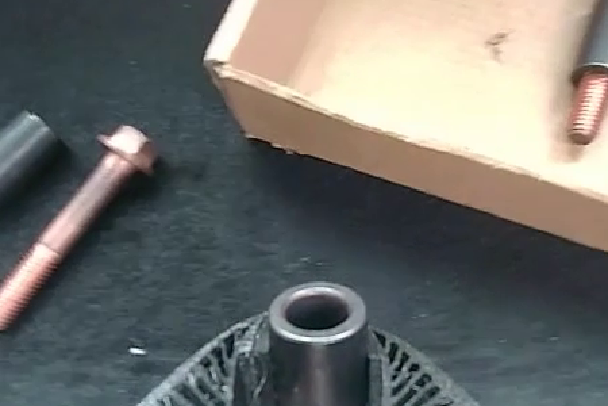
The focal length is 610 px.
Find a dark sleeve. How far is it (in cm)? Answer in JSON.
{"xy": [318, 380], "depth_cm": 10.9}
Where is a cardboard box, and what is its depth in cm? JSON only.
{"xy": [443, 160], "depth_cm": 16.1}
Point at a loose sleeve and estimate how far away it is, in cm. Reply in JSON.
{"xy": [3, 160], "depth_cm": 19.2}
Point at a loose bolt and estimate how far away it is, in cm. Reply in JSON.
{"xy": [66, 232], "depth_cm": 18.9}
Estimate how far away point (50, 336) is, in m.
0.189
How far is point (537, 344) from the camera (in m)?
0.174
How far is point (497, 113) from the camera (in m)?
0.193
